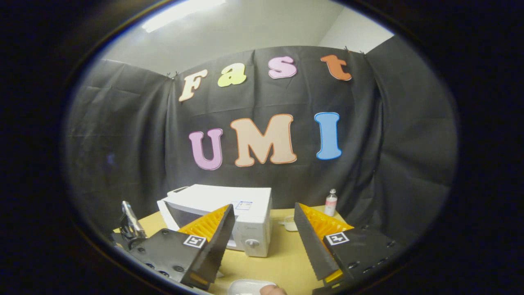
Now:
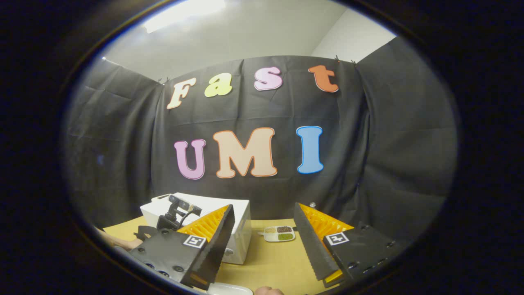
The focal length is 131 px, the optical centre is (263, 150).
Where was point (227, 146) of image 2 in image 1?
[246, 133]
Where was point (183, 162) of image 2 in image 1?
[199, 152]
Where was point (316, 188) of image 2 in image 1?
[335, 174]
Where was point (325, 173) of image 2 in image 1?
[343, 160]
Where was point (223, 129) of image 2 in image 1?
[241, 117]
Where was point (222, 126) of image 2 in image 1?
[239, 114]
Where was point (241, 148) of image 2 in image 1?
[260, 135]
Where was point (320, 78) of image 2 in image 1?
[333, 67]
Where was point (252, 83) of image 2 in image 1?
[267, 72]
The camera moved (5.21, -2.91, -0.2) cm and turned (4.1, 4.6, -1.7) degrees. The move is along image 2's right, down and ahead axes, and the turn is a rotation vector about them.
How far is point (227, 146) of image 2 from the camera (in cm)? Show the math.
Match in image 1: (246, 133)
Lens distortion: small
With the camera's turn undone = (246, 133) rotated by (-4.1, -4.6, 1.7) degrees = (236, 142)
Shift in x = 236 - 227 = 9 px, too small to triangulate
Depth ≈ 77.8 cm
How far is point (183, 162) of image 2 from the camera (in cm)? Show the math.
Match in image 1: (199, 152)
Lens distortion: too large to triangulate
Depth ≈ 79.4 cm
